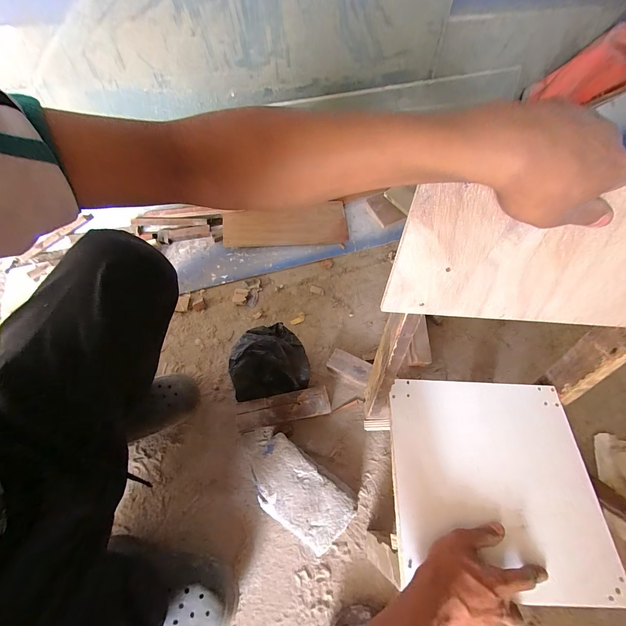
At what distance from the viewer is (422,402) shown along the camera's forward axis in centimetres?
44.6

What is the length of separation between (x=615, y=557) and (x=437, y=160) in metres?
0.561

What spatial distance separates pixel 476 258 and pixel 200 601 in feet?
2.077

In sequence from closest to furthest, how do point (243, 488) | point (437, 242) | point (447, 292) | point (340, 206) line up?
point (437, 242), point (447, 292), point (243, 488), point (340, 206)

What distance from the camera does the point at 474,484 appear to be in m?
0.392

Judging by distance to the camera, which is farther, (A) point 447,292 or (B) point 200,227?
(B) point 200,227

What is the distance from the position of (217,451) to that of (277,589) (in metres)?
0.265

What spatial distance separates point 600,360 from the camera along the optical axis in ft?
1.291

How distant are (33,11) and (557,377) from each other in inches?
46.86

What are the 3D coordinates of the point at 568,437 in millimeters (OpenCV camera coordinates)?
(406, 197, 425)

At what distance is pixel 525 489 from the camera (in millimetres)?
388

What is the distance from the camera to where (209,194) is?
0.731 feet

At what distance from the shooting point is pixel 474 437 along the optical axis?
0.427 meters

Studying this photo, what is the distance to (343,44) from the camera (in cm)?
72.3

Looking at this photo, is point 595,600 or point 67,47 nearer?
point 595,600

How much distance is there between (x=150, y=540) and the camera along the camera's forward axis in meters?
0.498

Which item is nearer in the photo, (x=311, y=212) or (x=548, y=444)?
(x=548, y=444)

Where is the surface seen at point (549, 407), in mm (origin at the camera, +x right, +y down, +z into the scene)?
(396, 159, 448)

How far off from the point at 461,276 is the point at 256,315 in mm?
550

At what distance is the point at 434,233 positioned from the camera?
0.804 feet

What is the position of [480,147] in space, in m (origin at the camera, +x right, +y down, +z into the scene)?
(0.101, -0.100, 0.161)

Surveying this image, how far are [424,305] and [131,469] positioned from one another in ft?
2.143

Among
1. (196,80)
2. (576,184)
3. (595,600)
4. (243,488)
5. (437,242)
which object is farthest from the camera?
(196,80)
